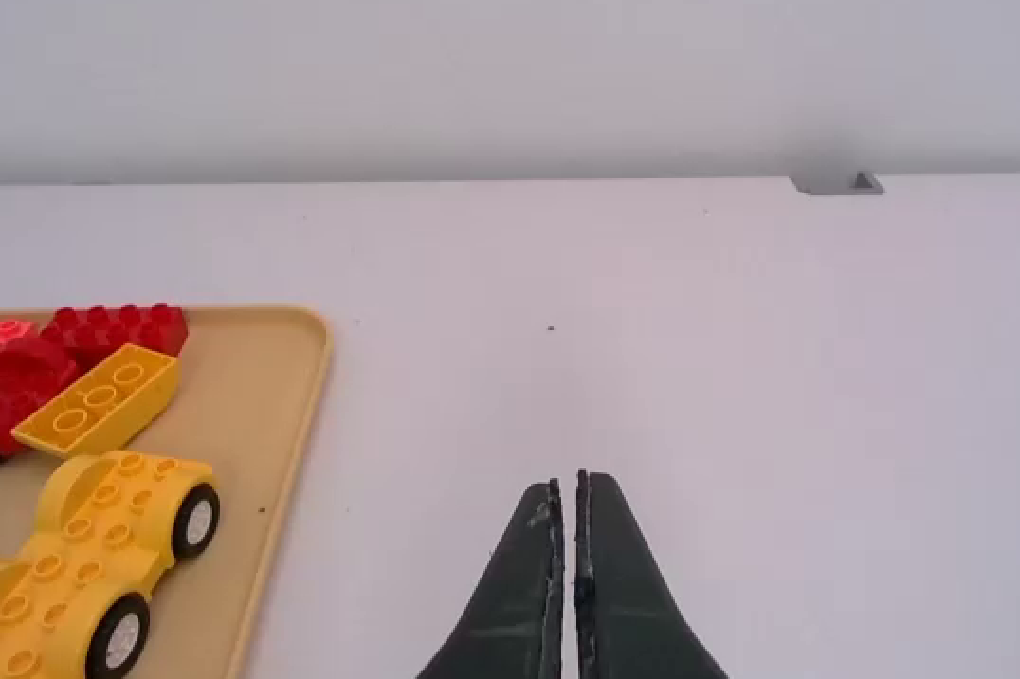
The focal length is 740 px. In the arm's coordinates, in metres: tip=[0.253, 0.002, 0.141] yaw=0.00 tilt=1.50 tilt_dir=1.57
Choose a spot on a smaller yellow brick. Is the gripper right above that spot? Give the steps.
Smaller yellow brick: pixel (105, 397)
Going straight down, the gripper lands: below the picture
Offset right in the picture ~ -0.201 m
Offset up in the picture ~ 0.190 m
Picture right, in the arm's axes = (cos(yaw), sin(yaw)) = (cos(0.00), sin(0.00)) = (1.000, 0.000)
Picture up, in the arm's axes = (-sin(yaw), cos(yaw)) = (0.000, 1.000)
Move = offset right * picture right + offset up * picture up = -0.201 * (1.000, 0.000) + 0.190 * (0.000, 1.000) = (-0.201, 0.190) m
New position = tip + move = (0.253, 0.002) + (-0.201, 0.190) = (0.052, 0.192) m
Length of the move = sqrt((-0.201)**2 + 0.190**2) = 0.277 m
Lined up (within 0.02 m)? 0.277 >= 0.02, so no
